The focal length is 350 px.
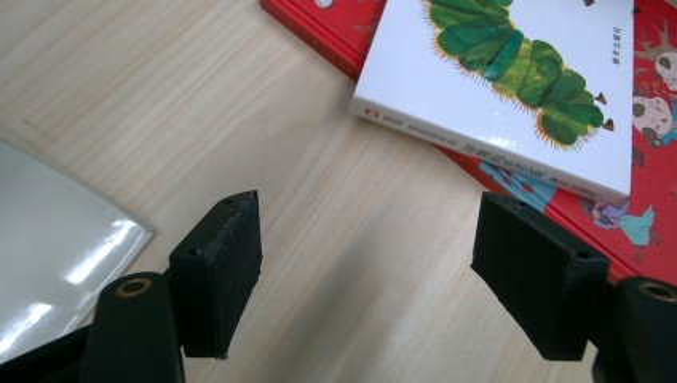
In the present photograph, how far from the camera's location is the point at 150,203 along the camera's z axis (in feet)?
0.49

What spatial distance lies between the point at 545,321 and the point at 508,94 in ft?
0.38

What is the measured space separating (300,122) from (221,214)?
93 millimetres

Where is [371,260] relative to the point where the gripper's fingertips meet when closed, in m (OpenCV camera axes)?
(0.005, 0.023, 0.040)

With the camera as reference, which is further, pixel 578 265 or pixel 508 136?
pixel 508 136

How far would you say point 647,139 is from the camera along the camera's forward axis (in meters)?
0.18

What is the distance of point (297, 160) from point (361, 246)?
49mm

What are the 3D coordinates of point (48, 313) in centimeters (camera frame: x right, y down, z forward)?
(-11.0, 4.6, 13.1)

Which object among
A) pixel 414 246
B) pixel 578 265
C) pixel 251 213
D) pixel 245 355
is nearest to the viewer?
pixel 578 265

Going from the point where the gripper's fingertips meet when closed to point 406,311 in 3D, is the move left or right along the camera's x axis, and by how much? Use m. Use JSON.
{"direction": "right", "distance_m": 0.020}

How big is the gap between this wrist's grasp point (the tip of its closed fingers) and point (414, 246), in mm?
54

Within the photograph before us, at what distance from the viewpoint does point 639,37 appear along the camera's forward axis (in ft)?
0.65

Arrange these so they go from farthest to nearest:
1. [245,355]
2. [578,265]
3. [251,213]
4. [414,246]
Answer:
1. [414,246]
2. [245,355]
3. [251,213]
4. [578,265]

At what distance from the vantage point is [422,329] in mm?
148

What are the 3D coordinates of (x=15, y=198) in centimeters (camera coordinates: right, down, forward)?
(-13.1, 0.3, 14.0)

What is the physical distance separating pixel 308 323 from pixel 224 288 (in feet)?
0.26

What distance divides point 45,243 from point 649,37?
322 millimetres

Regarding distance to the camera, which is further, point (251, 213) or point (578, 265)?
point (251, 213)

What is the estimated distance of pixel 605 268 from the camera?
0.219ft

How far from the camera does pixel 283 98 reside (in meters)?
0.17

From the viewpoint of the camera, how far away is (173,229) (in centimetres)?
14.7

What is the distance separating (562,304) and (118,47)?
203 millimetres

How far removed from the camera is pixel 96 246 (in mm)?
139

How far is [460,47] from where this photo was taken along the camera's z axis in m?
0.16

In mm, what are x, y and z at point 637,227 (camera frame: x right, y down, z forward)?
(142, 17, 163)

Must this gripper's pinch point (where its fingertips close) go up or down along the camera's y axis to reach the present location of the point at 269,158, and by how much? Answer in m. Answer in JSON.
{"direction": "up", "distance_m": 0.023}

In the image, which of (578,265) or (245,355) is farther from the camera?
(245,355)
